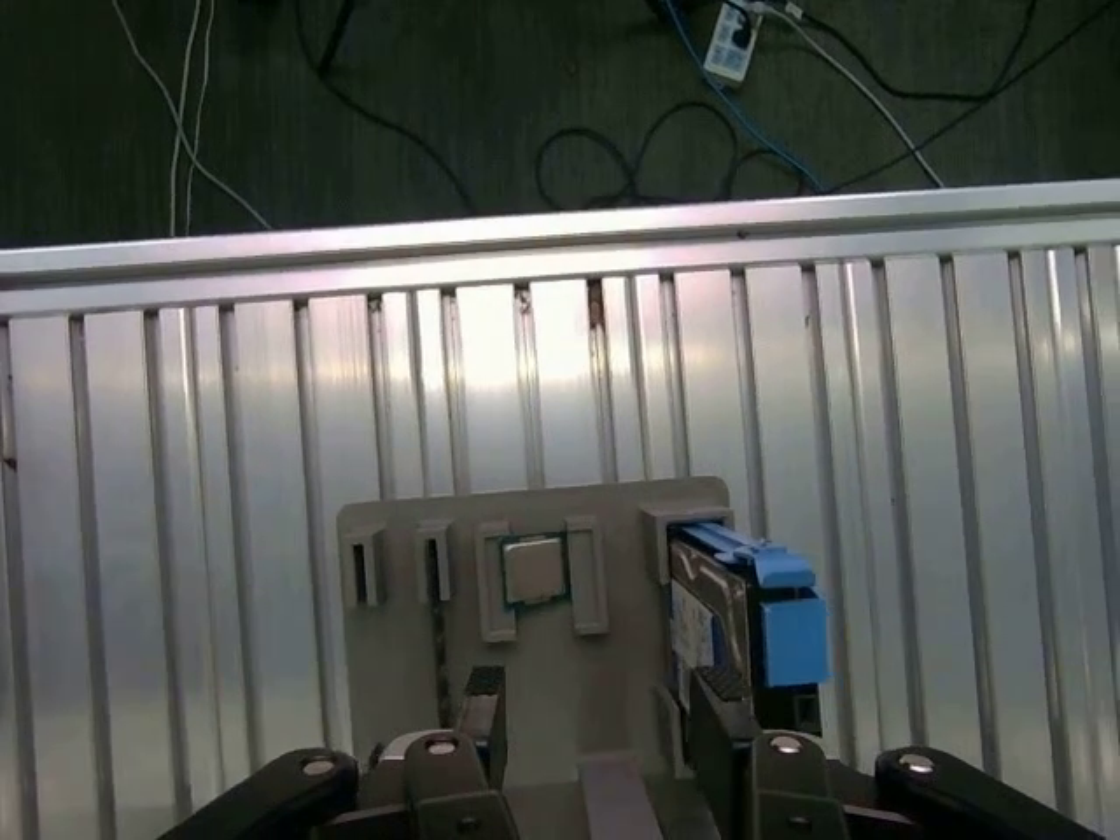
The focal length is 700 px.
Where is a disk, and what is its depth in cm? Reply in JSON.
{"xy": [742, 613], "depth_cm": 22.5}
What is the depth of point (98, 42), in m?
1.22
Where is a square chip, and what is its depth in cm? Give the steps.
Position in the image: (529, 567)
Opposite edges: (531, 538), (536, 602)
Size in pixels = √((536 - 531)² + (602 - 538)²) = 64 px
True size ≈ 3.3 cm
Depth = focal length × true size / size in pixels = 700 × 3.3 / 64 = 36.1 cm
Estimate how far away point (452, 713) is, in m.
0.36
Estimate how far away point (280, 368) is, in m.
0.37
